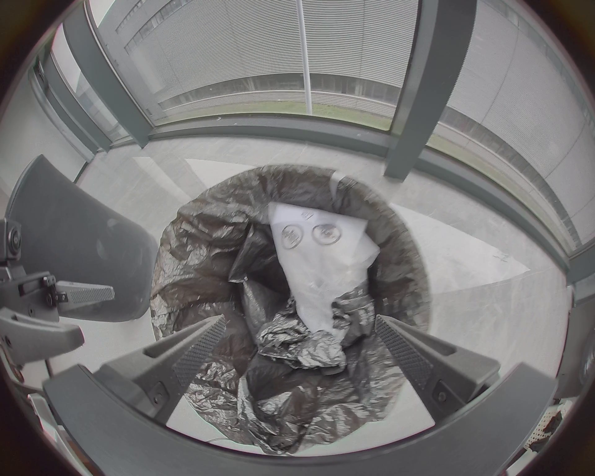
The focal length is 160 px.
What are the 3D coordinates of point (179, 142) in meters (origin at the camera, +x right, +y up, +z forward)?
(-0.629, 0.512, 0.659)

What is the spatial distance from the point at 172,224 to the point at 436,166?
61.8cm

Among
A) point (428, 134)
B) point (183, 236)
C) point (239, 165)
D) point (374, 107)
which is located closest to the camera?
point (183, 236)

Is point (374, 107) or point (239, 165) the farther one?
point (239, 165)

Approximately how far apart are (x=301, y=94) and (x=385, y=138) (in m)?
0.300

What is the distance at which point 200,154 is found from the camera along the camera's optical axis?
568 millimetres

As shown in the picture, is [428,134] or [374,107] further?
[374,107]

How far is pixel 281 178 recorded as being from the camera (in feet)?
0.470

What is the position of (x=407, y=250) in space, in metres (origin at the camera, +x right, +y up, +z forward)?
(0.078, -0.008, 0.099)

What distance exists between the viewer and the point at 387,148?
392mm

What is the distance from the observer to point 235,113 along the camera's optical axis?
21.57 inches

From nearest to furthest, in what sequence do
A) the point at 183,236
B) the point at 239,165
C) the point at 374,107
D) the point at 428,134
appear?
1. the point at 183,236
2. the point at 428,134
3. the point at 374,107
4. the point at 239,165

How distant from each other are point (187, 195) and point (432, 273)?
758 mm

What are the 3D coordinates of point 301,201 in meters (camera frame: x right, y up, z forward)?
(0.005, 0.036, 0.153)

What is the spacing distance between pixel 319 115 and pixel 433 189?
17.07 inches

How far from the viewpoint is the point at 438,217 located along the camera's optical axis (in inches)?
13.39

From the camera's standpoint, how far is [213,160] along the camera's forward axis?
536mm

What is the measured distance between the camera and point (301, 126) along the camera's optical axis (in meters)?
0.462

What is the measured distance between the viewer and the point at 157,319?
4.34 inches

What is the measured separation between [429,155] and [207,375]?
683 millimetres

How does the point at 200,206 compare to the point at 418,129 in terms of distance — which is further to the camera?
the point at 418,129

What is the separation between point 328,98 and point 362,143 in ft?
0.593

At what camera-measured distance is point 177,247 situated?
0.133 metres
